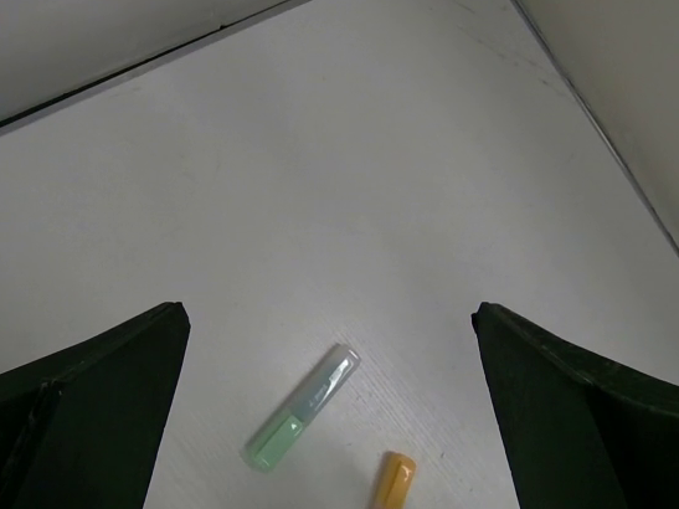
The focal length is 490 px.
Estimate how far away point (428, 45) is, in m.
0.523
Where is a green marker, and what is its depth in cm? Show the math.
Position in the image: (269, 443)
Edge pixels: (251, 466), (349, 349)
Span in the image = sqrt((349 - 251)^2 + (466 - 349)^2) = 153 px
True span: about 12.0 cm
Depth = focal length * true span / span in the image = 490 * 12.0 / 153 = 38.4 cm
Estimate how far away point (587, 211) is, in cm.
56.9
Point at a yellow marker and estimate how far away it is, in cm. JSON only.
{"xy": [400, 468], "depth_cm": 40.2}
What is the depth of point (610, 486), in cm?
7.5
